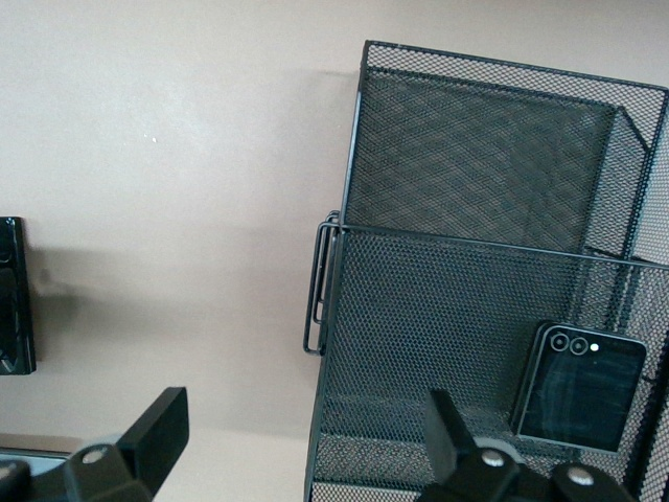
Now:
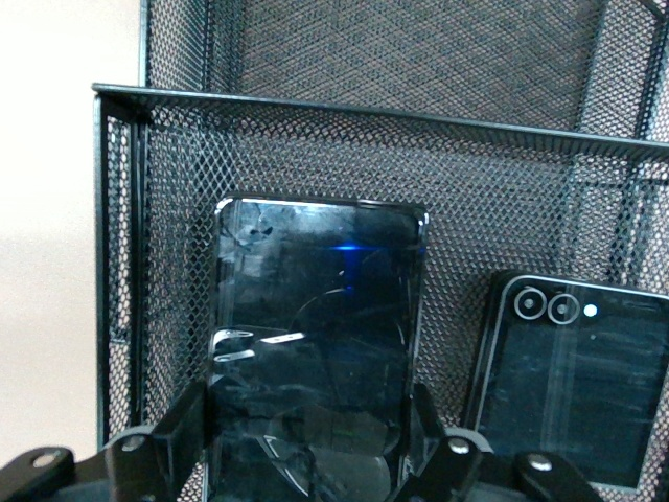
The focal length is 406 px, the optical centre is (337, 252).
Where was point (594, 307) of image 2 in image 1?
[596, 345]
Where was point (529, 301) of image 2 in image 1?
[559, 341]
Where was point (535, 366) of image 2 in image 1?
[561, 378]
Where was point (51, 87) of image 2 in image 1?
[224, 167]
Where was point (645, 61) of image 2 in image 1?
[636, 184]
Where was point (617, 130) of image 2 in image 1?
[617, 221]
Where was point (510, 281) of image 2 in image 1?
[549, 329]
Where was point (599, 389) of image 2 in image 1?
[597, 393]
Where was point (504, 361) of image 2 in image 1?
[543, 374]
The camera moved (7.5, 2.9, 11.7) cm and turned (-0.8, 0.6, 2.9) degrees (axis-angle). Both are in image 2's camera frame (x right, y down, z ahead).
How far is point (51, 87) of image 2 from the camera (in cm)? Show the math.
In image 1: (224, 167)
Lens distortion: small
With the camera's turn undone = (224, 167) rotated by (0.8, -0.6, -2.9) degrees = (215, 167)
Parallax in x = 215 - 51 = 164 px
Pixels from centre = 215 - 337 = -122 px
Depth = (focal length × move right - pixels from centre × move ahead) / parallax = (406 × 7.5 - (-122) × 11.7) / 164 = (3045 - (-1427.4)) / 164 = 4472.4 / 164 = 27.3 cm
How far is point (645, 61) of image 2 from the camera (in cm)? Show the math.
In image 1: (636, 184)
Lens distortion: small
With the camera's turn undone = (636, 184) rotated by (0.8, -0.6, -2.9) degrees = (626, 164)
Parallax in y = 164 - 61 = 103 px
Pixels from centre = 164 - 252 = -88 px
Depth = (focal length × move down - pixels from centre × move ahead) / parallax = (406 × 2.9 - (-88) × 11.7) / 103 = (1177.4 - (-1029.6)) / 103 = 2207 / 103 = 21.4 cm
